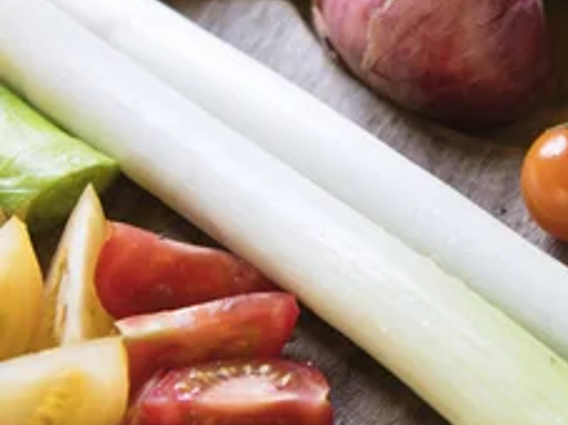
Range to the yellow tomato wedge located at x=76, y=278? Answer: 49.3 cm
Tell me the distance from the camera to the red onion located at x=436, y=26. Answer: 53.2 cm
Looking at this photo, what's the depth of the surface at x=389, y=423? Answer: 49.3 cm
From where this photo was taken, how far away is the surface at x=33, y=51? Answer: 53.1 cm
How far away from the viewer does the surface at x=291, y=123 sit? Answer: 52.4 cm
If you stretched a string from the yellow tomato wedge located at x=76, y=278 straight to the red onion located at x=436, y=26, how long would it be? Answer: 10.0 cm
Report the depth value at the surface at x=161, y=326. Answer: 48.7 cm
